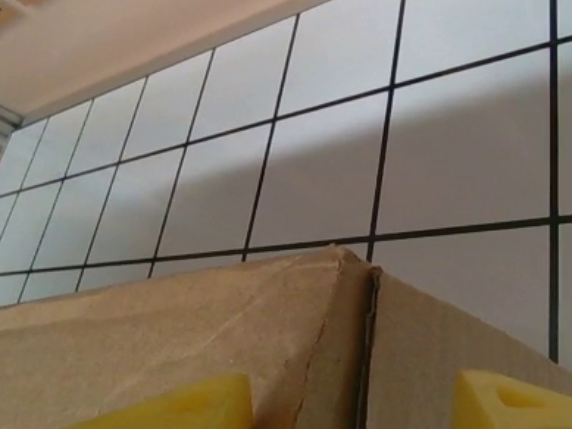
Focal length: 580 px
Pixel <565, 249> closer than pixel <263, 116>? Reply YES or NO.
YES
Say how far pixel <263, 116> is from pixel <191, 72>.
Roughly 5.2 inches.
Determine whether pixel <537, 58> is located at a distance greater than 5 inches from the camera. Reply YES or NO.
YES
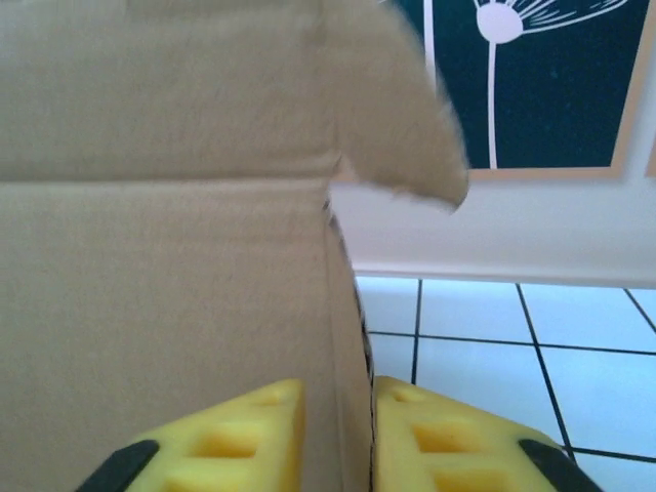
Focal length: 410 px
Pixel <623, 36> closer than pixel <593, 423>? Reply YES or NO.
NO
Say how far pixel <587, 134> is from pixel <432, 294>.
Roughly 8.4 inches.
Determine whether pixel <432, 294> is located at a distance greater than 8.6 inches from the camera. Reply YES or NO.
YES
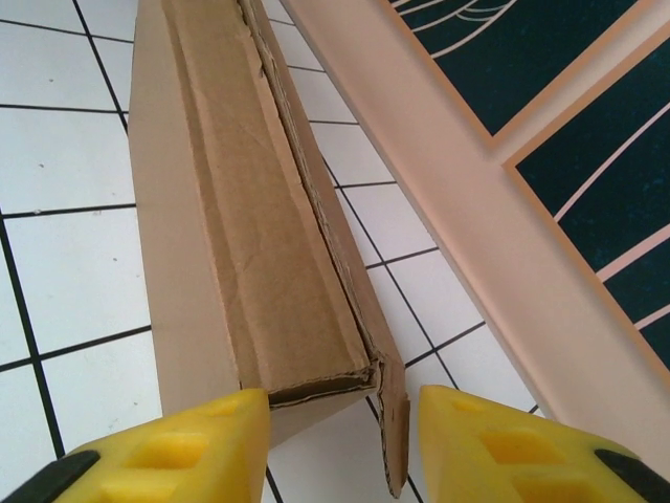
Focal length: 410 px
Pixel <453, 117> closer than pixel <638, 408>? Reply YES or NO.
NO
Say how far pixel <191, 473> is from pixel <280, 141>.
Roughly 6.2 inches.
Determine whether pixel <448, 33> is located at a distance greater than 30 inches from the camera. Reply YES or NO.
NO
